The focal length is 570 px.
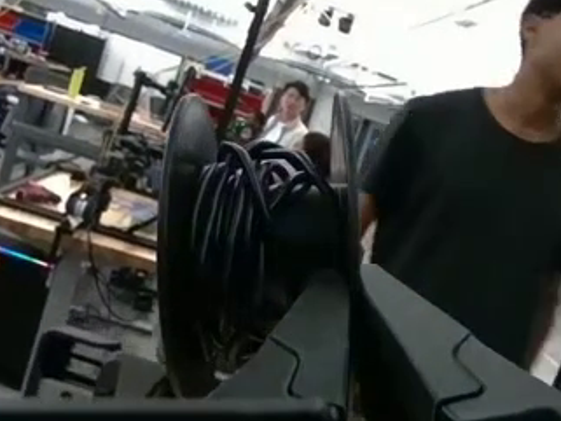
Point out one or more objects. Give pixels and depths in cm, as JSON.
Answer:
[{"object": "person", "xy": [484, 224], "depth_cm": 105.1}]

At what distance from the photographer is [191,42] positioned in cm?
541.3

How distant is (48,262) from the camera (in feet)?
7.34

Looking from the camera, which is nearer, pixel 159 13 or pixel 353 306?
pixel 353 306

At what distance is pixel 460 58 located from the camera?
206.33 inches

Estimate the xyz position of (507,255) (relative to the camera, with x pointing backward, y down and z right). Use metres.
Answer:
(-1.051, 0.084, 0.426)

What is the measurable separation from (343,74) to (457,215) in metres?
4.51

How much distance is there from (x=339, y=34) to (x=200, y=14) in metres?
1.34

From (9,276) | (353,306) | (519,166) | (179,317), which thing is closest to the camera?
(353,306)

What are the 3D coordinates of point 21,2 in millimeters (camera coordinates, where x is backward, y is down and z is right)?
(-5331, -1975, -2449)

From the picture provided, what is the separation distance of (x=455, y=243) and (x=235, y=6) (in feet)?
15.61

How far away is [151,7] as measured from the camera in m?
5.35

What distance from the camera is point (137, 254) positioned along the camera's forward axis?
207.0 cm

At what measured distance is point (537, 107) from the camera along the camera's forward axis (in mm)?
1050

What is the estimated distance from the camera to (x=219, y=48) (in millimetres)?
5406

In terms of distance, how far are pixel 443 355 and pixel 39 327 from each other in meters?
2.46

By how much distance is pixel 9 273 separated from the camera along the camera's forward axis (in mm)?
2260

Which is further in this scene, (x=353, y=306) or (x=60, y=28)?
(x=60, y=28)
